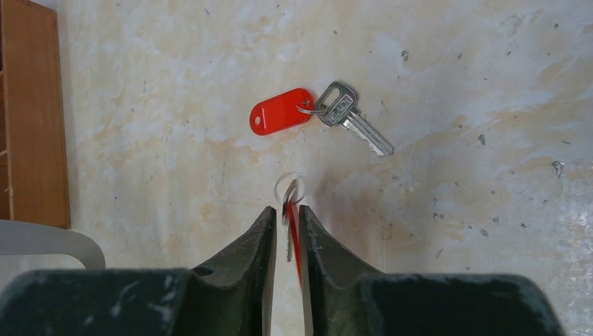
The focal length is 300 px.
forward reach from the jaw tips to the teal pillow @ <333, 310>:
Teal pillow not found.
